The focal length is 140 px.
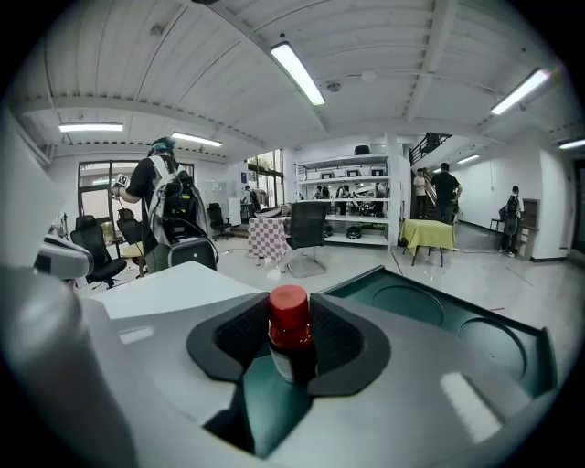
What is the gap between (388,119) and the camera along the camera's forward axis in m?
2.216

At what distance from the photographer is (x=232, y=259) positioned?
255.3cm

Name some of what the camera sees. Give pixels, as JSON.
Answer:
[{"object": "red cap", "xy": [289, 324]}, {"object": "dark green box", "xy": [458, 328]}]

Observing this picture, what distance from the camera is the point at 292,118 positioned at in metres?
2.600

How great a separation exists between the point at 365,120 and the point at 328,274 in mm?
3420

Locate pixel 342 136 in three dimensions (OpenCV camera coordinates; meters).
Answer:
(1.229, -2.202, 2.843)

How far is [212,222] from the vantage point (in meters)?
4.016

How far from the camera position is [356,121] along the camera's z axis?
2.567 metres

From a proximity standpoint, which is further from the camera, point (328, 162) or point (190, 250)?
point (328, 162)

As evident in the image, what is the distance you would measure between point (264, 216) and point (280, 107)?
2.193 m

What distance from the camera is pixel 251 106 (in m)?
2.073

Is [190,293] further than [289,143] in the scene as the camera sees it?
No

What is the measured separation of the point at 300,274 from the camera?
1.843m

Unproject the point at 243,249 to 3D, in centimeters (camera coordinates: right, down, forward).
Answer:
(-107.7, 48.6, 304.0)

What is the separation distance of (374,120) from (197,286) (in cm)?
396.8

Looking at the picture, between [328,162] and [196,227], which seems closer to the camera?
[196,227]

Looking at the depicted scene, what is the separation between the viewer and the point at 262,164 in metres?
4.990

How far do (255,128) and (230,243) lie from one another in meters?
3.045
